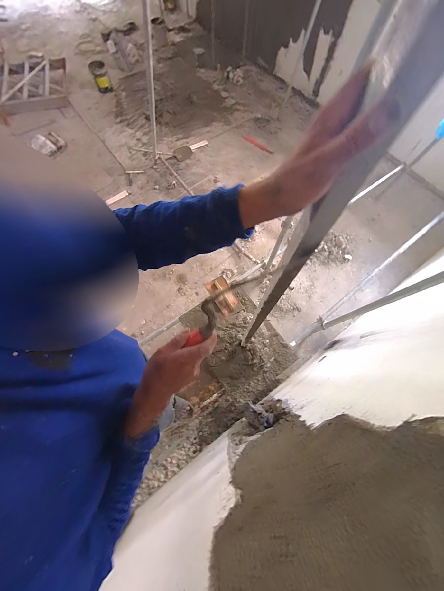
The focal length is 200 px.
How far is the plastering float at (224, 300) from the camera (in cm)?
145.0
